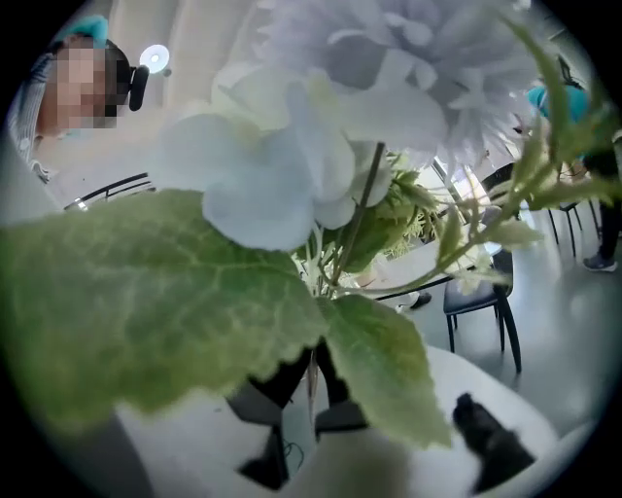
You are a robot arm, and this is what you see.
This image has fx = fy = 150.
How far does the point at (431, 185) lie from the point of view of this shot, in millimeters? -> 2771mm
Is the point at (432, 254) more than 600mm from where the picture was taken? -> Yes
Work out how far the point at (381, 286) is from the camera's viewpoint. (in millimeters) -> 908mm
